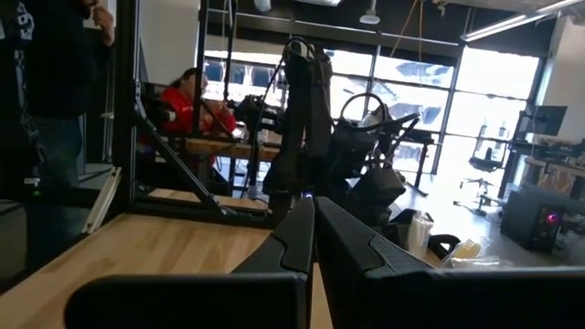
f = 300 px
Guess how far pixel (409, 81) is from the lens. Maybe 409.8 centimetres.
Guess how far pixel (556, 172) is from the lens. Maybe 303.5 centimetres.
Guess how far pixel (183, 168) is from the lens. Maybe 66.1 centimetres.
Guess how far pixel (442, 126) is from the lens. Maybe 418.4 centimetres.
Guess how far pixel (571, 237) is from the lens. Maybe 271.0 centimetres.
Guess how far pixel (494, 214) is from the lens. Maybe 347.4 centimetres.
